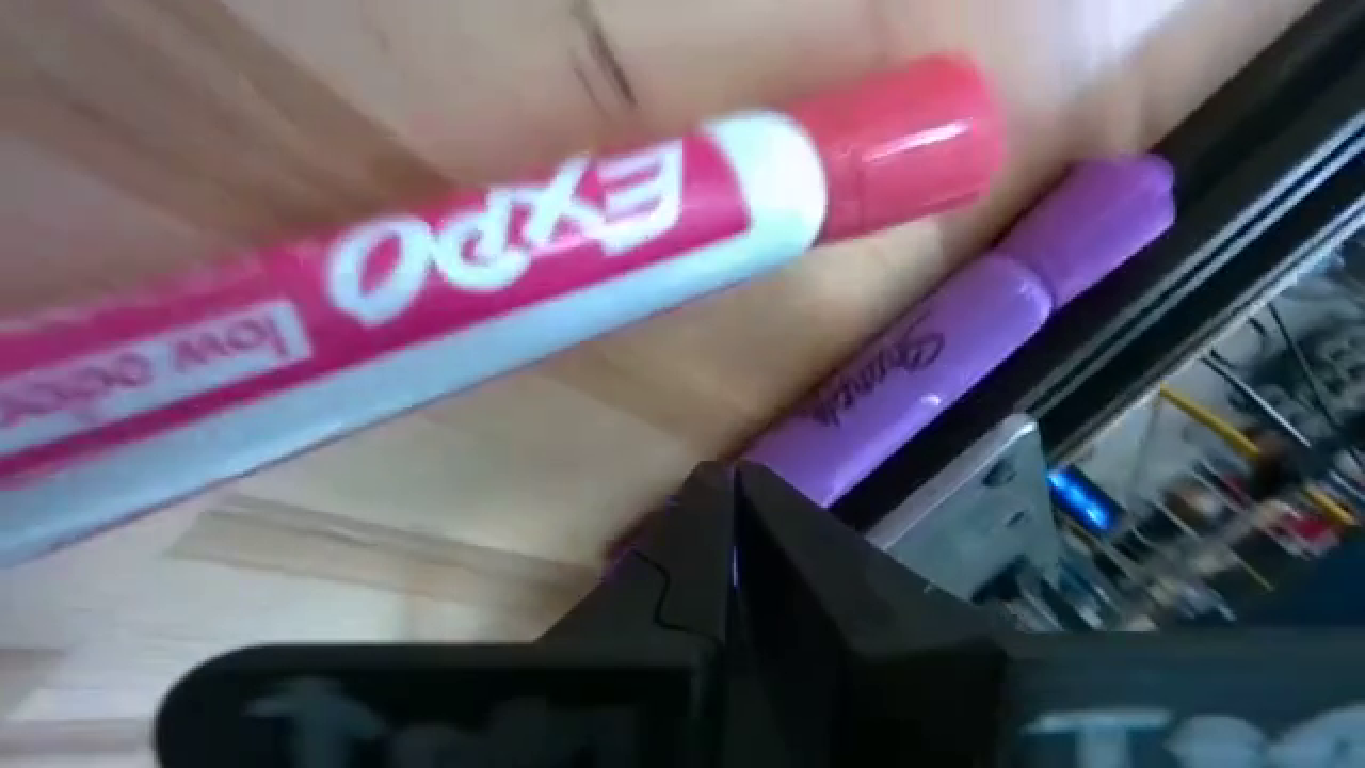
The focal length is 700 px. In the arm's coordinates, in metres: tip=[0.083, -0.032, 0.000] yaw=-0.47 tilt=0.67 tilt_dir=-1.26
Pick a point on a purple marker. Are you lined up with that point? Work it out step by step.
Purple marker: pixel (962, 321)
Where the gripper would land if lowered straight down: (710, 447)
Offset right in the image ~ 0.042 m
Offset up in the image ~ 0.017 m
Image right, in the arm's axes = (cos(yaw), sin(yaw)) = (cos(-0.47), sin(-0.47)) = (0.892, -0.453)
Image up, in the arm's axes = (-sin(yaw), cos(yaw)) = (0.453, 0.892)
Move = offset right * image right + offset up * image up = 0.042 * (0.892, -0.453) + 0.017 * (0.453, 0.892) = (0.045, -0.004) m
Target = tip + move = (0.083, -0.032) + (0.045, -0.004) = (0.128, -0.036) m
Distance to move = sqrt(0.045**2 + (-0.004)**2) = 0.045 m
Lined up (within 0.02 m)? 0.045 >= 0.02, so no
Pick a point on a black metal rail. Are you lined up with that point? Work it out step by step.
Black metal rail: pixel (1195, 278)
Where the gripper would land if lowered straight down: (710, 447)
Offset right in the image ~ 0.092 m
Offset up in the image ~ 0.012 m
Image right, in the arm's axes = (cos(yaw), sin(yaw)) = (cos(-0.47), sin(-0.47)) = (0.892, -0.453)
Image up, in the arm's axes = (-sin(yaw), cos(yaw)) = (0.453, 0.892)
Move = offset right * image right + offset up * image up = 0.092 * (0.892, -0.453) + 0.012 * (0.453, 0.892) = (0.087, -0.031) m
Target = tip + move = (0.083, -0.032) + (0.087, -0.031) = (0.170, -0.063) m
Distance to move = sqrt(0.087**2 + (-0.031)**2) = 0.092 m
Lined up (within 0.02 m)? 0.092 >= 0.02, so no
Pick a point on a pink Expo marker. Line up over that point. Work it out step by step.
Pink Expo marker: pixel (491, 235)
Where the gripper would land if lowered straight down: (710, 447)
Offset right in the image ~ -0.029 m
Offset up in the image ~ 0.058 m
Image right, in the arm's axes = (cos(yaw), sin(yaw)) = (cos(-0.47), sin(-0.47)) = (0.892, -0.453)
Image up, in the arm's axes = (-sin(yaw), cos(yaw)) = (0.453, 0.892)
Move = offset right * image right + offset up * image up = -0.029 * (0.892, -0.453) + 0.058 * (0.453, 0.892) = (0.000, 0.065) m
Target = tip + move = (0.083, -0.032) + (0.000, 0.065) = (0.083, 0.033) m
Distance to move = sqrt(0.000**2 + 0.065**2) = 0.065 m
Lined up before the move (within 0.02 m)? 0.065 >= 0.02, so no
